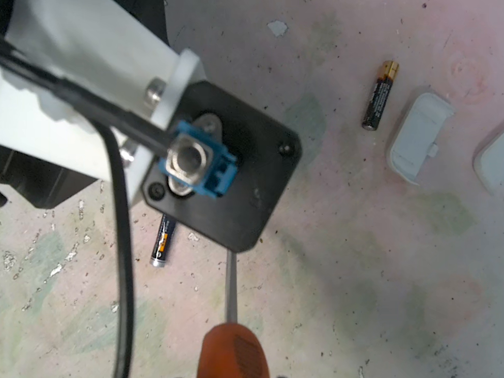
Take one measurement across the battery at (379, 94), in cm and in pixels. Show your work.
Physical size ≈ 4.5 cm
Edges: (367, 129), (391, 61)
Apparent size = sqrt((391 - 367)^2 + (129 - 61)^2) = 72 px
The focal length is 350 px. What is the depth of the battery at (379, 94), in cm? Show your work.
Depth = focal length * physical size / apparent size = 350 * 4.5 / 72 = 21.9 cm
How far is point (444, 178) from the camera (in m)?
0.250
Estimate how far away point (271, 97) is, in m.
0.228
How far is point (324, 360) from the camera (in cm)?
24.2
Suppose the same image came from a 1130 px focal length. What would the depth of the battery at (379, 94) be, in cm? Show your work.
Depth = focal length * physical size / apparent size = 1130 * 4.5 / 72 = 70.6 cm
